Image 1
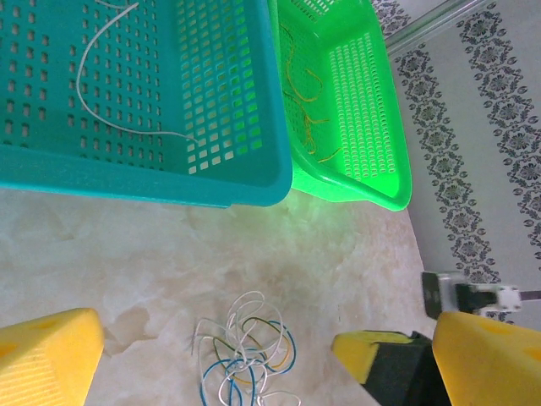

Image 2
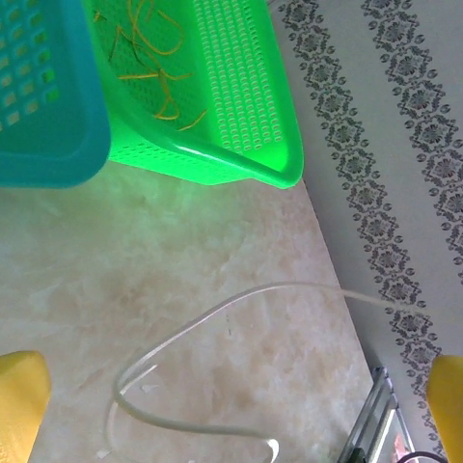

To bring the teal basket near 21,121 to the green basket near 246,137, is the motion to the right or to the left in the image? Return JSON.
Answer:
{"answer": "right"}
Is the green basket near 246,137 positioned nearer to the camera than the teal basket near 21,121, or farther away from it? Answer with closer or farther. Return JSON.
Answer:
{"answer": "farther"}
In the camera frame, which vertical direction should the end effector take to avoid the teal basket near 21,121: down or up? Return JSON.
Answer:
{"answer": "down"}
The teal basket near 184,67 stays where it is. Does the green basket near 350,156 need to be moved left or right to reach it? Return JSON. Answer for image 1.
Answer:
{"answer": "left"}
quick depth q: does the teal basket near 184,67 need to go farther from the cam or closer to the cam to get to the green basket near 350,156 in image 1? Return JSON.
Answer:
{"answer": "farther"}
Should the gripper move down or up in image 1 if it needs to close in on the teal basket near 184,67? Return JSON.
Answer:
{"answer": "up"}
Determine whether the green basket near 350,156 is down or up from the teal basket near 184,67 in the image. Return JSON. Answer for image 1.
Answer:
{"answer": "down"}
